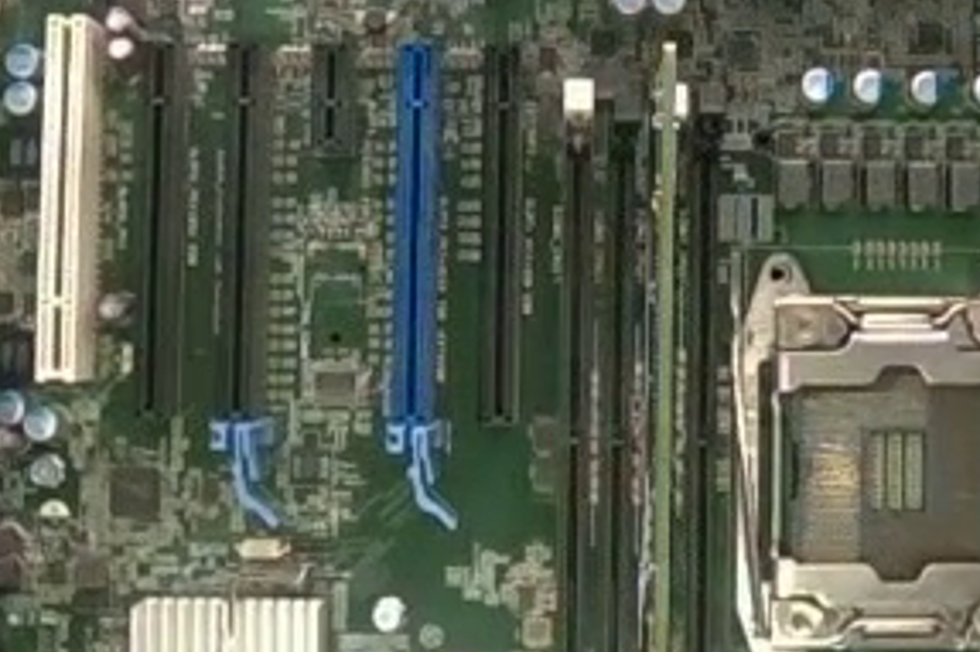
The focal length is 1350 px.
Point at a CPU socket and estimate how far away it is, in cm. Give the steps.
Location: (903, 513)
Endpoints: (898, 297), (903, 648)
Span in pixels = sqrt((903 - 898)**2 + (648 - 297)**2) = 351 px
Real span ~ 8.3 cm
Distance from the camera = focal length * real span / span in pixels = 1350 * 8.3 / 351 = 31.9 cm
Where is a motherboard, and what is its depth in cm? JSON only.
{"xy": [530, 308], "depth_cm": 32.5}
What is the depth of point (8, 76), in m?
0.325
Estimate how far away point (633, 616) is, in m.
0.321
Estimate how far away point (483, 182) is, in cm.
32.5
